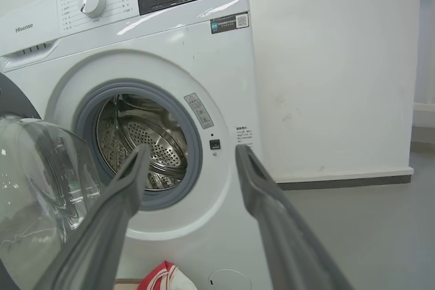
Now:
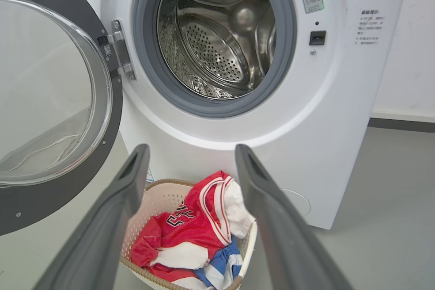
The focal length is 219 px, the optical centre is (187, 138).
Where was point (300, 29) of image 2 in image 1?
[202, 139]
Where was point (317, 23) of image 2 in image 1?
[212, 134]
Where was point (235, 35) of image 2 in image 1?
[168, 130]
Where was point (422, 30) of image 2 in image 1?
[308, 112]
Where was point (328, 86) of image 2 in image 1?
[231, 178]
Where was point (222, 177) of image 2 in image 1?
[167, 269]
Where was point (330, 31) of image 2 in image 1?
[222, 139]
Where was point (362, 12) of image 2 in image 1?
[236, 128]
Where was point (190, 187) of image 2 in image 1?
[136, 285]
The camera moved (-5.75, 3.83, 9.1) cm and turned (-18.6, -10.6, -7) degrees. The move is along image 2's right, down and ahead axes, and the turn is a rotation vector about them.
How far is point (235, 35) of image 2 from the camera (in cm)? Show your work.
Match in image 1: (168, 130)
Lens distortion: small
Without the rotation = (168, 130) rotated by (18.6, 10.6, 7) degrees = (215, 55)
Parallax in x = 215 - 235 = -20 px
Pixels from centre = 215 - 187 = 28 px
Depth = (focal length · move right - pixels from centre · move ahead) / parallax = (219 · (-5.75) - 28 · 9.1) / (-20) = (-1259.25 - 254.8) / (-20) = -1514.05 / (-20) = 75.7 cm
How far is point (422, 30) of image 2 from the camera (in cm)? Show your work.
Match in image 1: (308, 112)
Lens distortion: too large to triangulate
Depth by eye ≈ 67.3 cm
